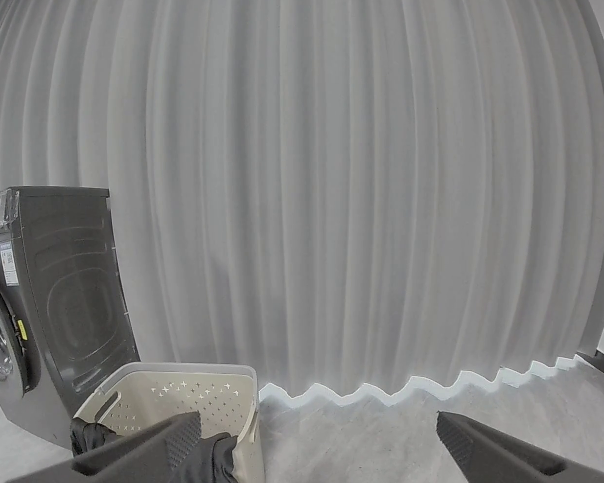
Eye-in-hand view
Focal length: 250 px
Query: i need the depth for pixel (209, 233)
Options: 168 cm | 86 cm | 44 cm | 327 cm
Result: 86 cm
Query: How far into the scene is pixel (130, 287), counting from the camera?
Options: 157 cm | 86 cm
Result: 86 cm
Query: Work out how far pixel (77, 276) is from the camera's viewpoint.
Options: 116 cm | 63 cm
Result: 63 cm
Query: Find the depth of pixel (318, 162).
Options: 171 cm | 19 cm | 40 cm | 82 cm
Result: 82 cm
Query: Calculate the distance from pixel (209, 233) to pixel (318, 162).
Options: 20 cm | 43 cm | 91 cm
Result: 43 cm
